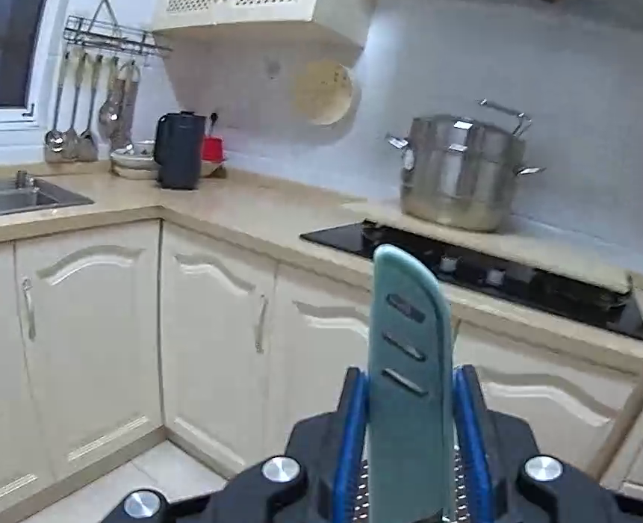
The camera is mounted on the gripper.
Prompt: I need to know which is nearer the camera, the spot at (418, 246) or the teal knife near (408, 409).
Options: the teal knife near (408, 409) | the spot at (418, 246)
Response: the teal knife near (408, 409)

Prompt: Using depth, how far is the spot at (49, 286) from the teal knife near (408, 409)?
Options: 572 mm | 1030 mm | 318 mm
Response: 1030 mm

Prompt: Calculate the distance from the spot at (479, 174) to the spot at (285, 234).
Options: 3324 mm | 1705 mm | 874 mm | 448 mm
Response: 448 mm

Prompt: what is distance of the spot at (285, 234) to the camera
Options: 335 mm | 1037 mm | 590 mm | 1824 mm
Response: 1037 mm

Prompt: How far away from the viewer does the spot at (414, 457) sit?
Options: 62 mm | 106 mm
Response: 106 mm

Prompt: Between the spot at (49, 286) and the spot at (122, 39), which is nearer the lens?
Options: the spot at (122, 39) | the spot at (49, 286)
Response: the spot at (49, 286)

